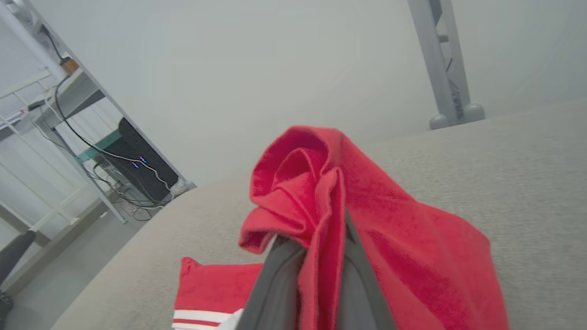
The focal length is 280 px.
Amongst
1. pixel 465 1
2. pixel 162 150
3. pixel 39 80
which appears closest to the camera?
pixel 465 1

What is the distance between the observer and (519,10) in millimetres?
460

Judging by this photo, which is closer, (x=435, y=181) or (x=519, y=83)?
(x=435, y=181)

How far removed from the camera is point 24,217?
6.888 feet

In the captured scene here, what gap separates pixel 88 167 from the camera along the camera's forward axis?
5.307ft

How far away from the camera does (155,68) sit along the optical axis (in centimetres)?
88.2

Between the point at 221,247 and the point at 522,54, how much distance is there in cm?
63.0

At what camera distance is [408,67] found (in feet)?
1.939

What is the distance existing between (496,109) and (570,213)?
48.3 cm

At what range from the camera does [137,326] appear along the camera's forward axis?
0.344 meters

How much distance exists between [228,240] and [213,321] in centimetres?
13.8

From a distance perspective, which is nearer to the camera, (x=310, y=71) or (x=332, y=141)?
(x=332, y=141)

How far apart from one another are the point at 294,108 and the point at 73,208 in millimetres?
2293

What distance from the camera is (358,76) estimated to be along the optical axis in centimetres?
64.8

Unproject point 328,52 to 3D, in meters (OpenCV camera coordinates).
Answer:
(0.080, -0.257, 0.645)

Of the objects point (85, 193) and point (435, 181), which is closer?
point (435, 181)

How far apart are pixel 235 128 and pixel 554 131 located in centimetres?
78.8

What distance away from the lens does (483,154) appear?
0.272 m

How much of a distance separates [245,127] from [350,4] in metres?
0.454

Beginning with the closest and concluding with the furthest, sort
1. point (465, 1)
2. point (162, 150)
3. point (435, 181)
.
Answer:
point (435, 181) < point (465, 1) < point (162, 150)

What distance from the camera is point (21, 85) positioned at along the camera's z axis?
200.4 cm

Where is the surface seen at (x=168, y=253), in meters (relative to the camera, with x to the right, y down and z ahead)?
(-0.201, 0.143, 0.461)

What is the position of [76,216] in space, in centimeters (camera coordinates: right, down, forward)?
(-168.1, 40.1, 225.4)
